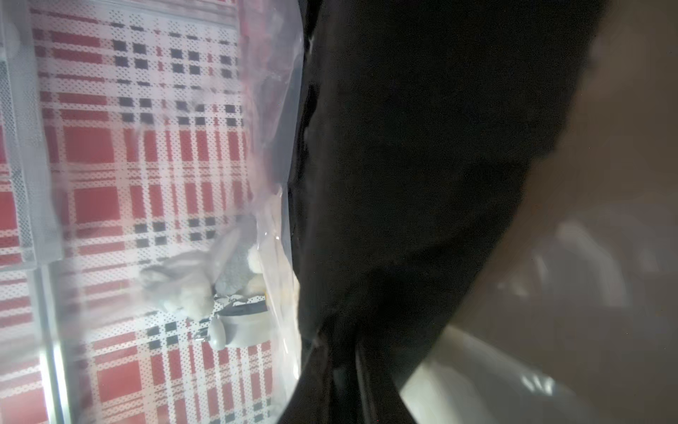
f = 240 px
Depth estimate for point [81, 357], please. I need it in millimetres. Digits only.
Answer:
487
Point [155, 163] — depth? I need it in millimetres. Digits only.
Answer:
531
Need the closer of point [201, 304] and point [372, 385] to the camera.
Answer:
point [372, 385]
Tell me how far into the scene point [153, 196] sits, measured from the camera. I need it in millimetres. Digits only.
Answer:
531
